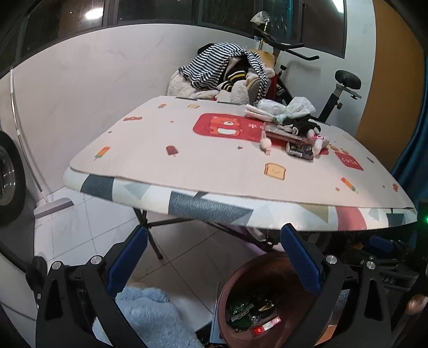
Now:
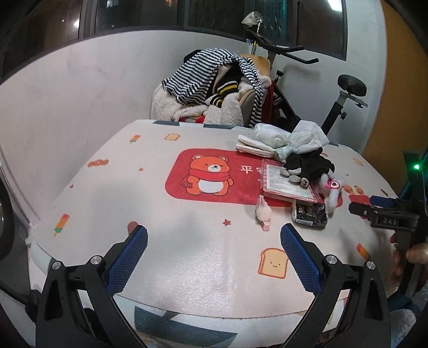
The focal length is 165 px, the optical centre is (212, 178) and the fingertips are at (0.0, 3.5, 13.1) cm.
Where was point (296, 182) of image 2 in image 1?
[289, 131]
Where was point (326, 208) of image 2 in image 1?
[312, 149]
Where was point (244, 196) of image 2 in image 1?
[251, 138]
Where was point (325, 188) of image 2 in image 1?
[312, 139]
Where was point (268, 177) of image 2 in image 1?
[268, 128]
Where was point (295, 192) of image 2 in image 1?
[288, 135]
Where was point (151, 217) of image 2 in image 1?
[183, 143]
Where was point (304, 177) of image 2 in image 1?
[294, 127]
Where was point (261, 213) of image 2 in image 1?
[263, 142]
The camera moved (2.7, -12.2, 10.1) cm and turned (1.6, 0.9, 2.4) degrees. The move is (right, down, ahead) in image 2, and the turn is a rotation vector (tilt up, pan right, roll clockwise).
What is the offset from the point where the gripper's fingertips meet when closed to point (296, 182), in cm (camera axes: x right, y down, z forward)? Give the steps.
Same point in image 1: (289, 131)
Lens distortion: too large to triangulate
Depth by eye ≈ 27.6 cm
Right of the camera ≈ 15.5 cm
Down from the camera ≈ 0.7 cm
Offset = (right, down, depth) - fingertips = (15.5, 0.7, 27.6) - (0.0, 3.5, 13.1) = (15.5, -2.8, 14.5) cm
If I closed now, would that point be between the fingertips? no
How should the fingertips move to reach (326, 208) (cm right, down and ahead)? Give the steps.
Same point in image 1: (312, 149)
Lens distortion: too large to triangulate
Depth by eye ≈ 24.2 cm
Right of the camera ≈ 20.4 cm
Down from the camera ≈ 5.4 cm
Offset = (right, down, depth) - fingertips = (20.4, 5.4, 24.2) - (0.0, 3.5, 13.1) = (20.4, 1.9, 11.1) cm
If I closed now, would that point be between the fingertips? no
